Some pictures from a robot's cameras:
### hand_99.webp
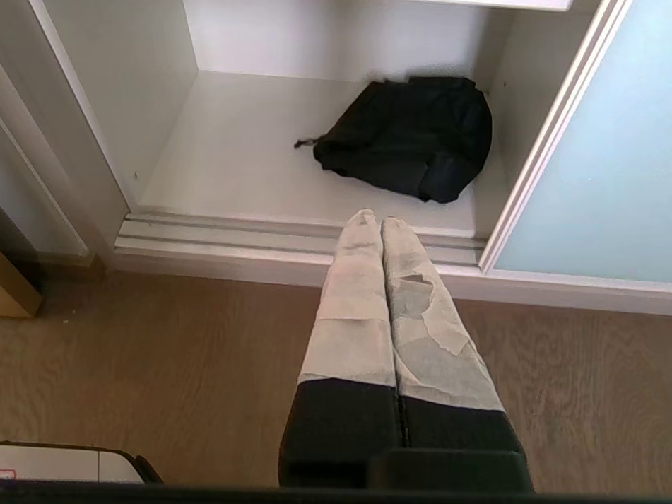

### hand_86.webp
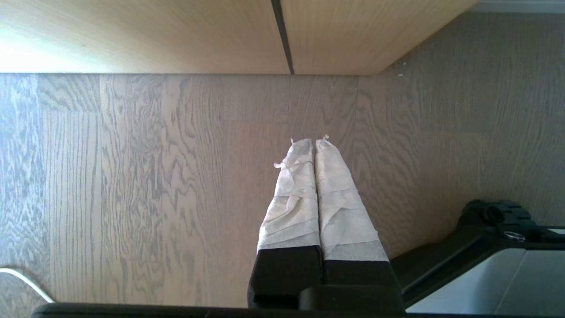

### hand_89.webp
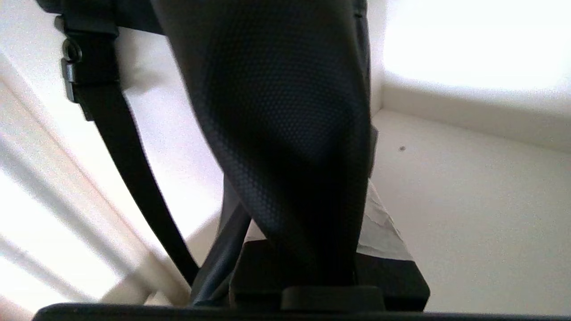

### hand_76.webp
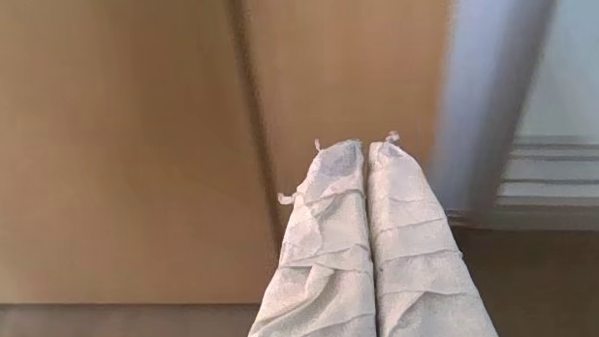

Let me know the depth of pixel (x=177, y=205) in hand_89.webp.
26.0 centimeters

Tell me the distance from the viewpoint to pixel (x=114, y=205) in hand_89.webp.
23.8 centimeters

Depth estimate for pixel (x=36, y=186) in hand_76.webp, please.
63.5 centimeters

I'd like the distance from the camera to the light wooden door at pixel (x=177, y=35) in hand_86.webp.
31.9 centimeters

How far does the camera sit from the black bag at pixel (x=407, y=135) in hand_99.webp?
90.5 centimeters

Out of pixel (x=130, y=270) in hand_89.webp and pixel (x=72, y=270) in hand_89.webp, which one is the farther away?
pixel (x=130, y=270) in hand_89.webp

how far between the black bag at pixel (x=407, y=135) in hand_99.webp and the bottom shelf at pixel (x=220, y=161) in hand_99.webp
39.5 centimeters

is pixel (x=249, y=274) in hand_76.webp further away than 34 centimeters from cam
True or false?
true

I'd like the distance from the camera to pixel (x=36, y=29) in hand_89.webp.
16.4 centimeters

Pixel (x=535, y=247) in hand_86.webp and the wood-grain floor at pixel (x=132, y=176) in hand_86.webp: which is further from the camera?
the wood-grain floor at pixel (x=132, y=176) in hand_86.webp

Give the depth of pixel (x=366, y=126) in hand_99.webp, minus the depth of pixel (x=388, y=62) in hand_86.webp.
53.5 centimeters

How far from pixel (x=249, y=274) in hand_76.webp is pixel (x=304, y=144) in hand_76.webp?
25.3 centimeters

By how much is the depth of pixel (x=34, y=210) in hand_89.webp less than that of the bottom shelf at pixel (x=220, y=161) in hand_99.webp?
77.0 centimeters

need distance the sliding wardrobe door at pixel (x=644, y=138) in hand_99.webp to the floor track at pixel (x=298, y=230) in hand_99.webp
55.8 centimeters

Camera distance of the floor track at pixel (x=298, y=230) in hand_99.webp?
86.6 centimeters

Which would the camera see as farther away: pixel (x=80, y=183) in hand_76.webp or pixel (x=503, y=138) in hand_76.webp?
pixel (x=503, y=138) in hand_76.webp

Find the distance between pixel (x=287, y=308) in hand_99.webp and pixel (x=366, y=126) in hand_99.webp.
41.6 centimeters

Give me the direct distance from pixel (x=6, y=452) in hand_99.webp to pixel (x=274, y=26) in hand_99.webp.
96.0 centimeters

